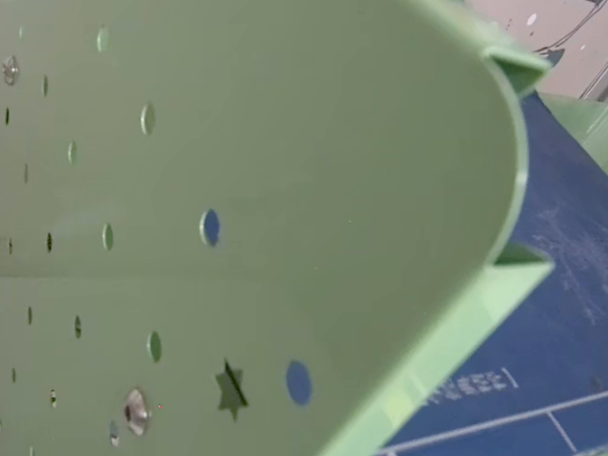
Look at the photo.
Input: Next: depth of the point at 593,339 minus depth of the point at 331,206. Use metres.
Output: 0.098
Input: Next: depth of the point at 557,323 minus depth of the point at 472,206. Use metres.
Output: 0.107
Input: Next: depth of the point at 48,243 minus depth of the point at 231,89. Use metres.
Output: 0.068
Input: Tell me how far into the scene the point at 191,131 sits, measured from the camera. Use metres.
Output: 0.107
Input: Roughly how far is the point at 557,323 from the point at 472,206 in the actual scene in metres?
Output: 0.120
